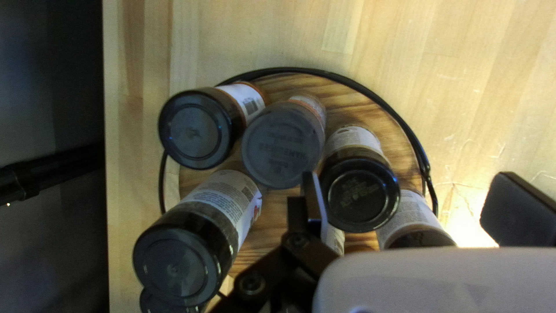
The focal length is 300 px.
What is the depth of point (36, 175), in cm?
43.2
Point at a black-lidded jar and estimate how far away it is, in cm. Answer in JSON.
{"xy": [186, 248], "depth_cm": 16.6}
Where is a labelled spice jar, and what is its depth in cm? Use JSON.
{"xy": [207, 114], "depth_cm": 16.0}
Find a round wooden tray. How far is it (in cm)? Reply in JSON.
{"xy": [350, 108], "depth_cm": 25.1}
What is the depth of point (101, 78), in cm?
51.8
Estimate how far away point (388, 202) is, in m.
0.16
